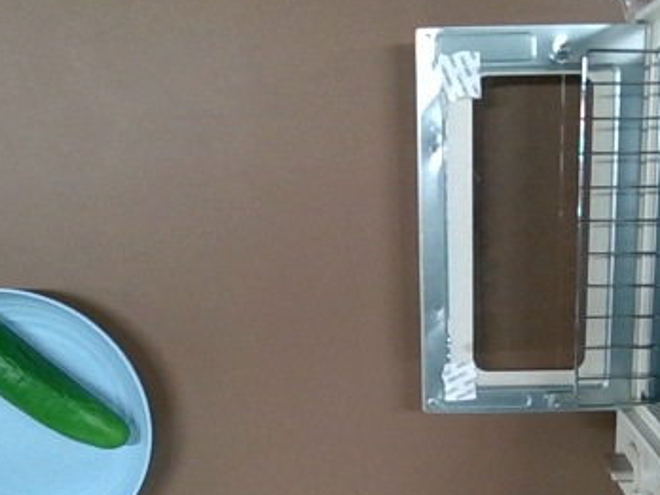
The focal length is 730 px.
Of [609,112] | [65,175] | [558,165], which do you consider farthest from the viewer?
[65,175]

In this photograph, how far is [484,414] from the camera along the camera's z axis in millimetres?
597

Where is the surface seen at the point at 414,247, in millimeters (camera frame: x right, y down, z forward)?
(68, 0, 588)

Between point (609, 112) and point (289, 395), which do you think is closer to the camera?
point (609, 112)

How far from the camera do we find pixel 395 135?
22.82 inches

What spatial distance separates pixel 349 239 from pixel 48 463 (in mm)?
318

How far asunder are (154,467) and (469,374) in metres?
0.282

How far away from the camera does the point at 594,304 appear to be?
1.768ft

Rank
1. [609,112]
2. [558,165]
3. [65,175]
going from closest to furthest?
[609,112]
[558,165]
[65,175]

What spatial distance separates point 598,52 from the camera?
49.2cm

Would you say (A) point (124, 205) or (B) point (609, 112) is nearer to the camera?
(B) point (609, 112)

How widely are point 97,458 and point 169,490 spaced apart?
0.214ft

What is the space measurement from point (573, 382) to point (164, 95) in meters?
0.390

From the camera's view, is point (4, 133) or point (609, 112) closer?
point (609, 112)

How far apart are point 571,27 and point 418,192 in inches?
6.49

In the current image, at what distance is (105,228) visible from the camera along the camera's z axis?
23.96 inches

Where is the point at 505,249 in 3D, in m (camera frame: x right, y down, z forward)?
(0.142, 0.001, 0.582)

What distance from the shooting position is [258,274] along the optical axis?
0.602 metres

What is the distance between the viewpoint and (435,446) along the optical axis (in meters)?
0.604

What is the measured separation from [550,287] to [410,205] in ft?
0.434

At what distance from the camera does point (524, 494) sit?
60.0 centimetres

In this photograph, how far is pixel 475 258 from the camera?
1.918 feet

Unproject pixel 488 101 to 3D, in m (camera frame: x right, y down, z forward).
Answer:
(0.123, -0.113, 0.570)
